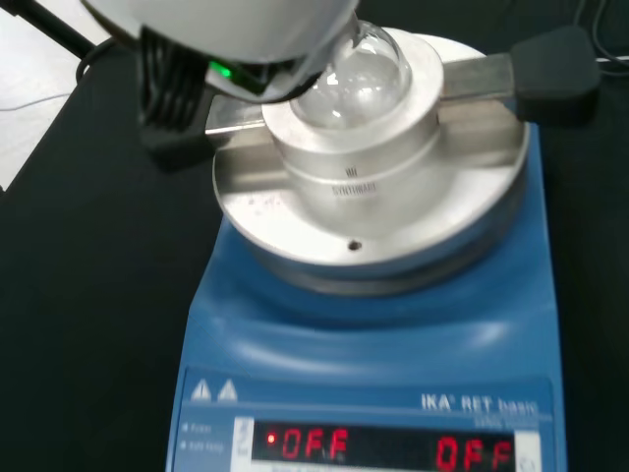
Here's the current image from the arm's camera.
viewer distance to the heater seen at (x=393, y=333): 10.5 inches
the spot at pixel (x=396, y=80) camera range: 8.7 inches
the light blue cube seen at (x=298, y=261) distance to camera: not in view
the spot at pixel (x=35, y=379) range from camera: 13.3 inches
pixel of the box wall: not in frame
